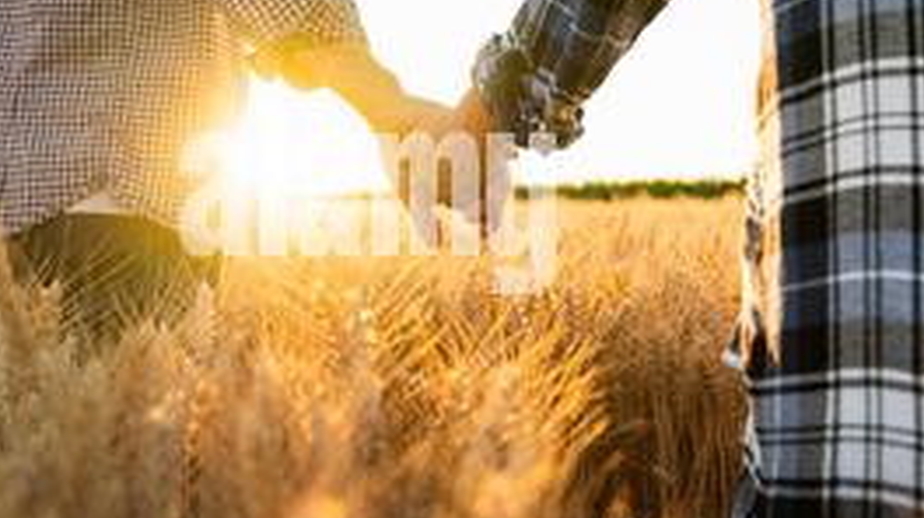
(1) Not the pixel distance, the real one: how far is the dark trousers near (110,271) from the shirt cuff near (526,99)? A rough figure will do.
Solution: 2ft
